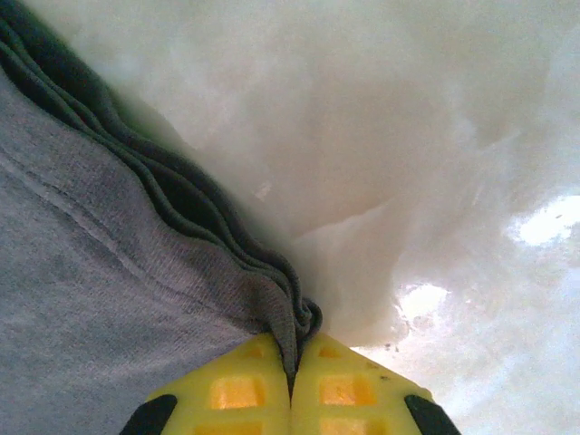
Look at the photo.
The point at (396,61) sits 6.6 cm from the camera.
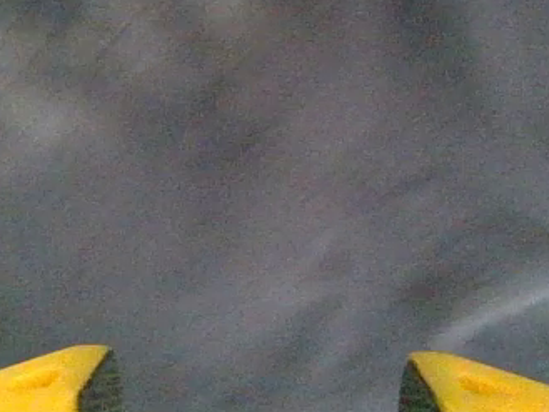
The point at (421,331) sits 19.1 cm from the camera.
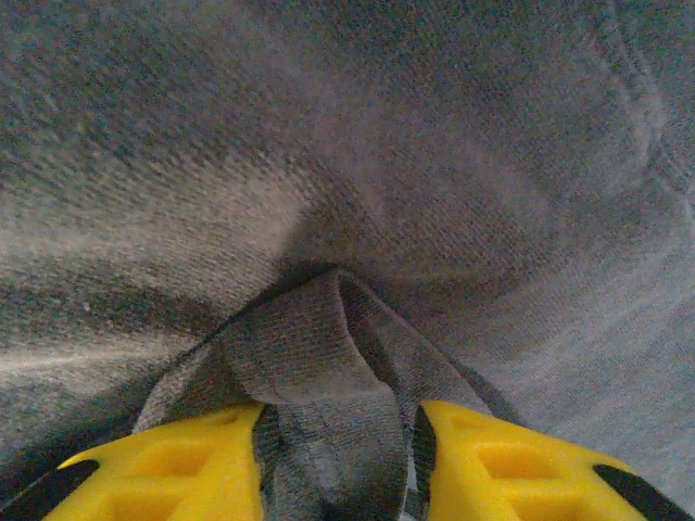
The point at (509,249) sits 10.1 cm from the camera.
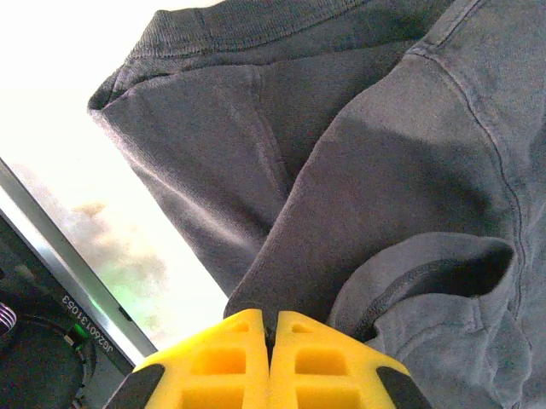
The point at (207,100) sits 15.4 cm from the camera.
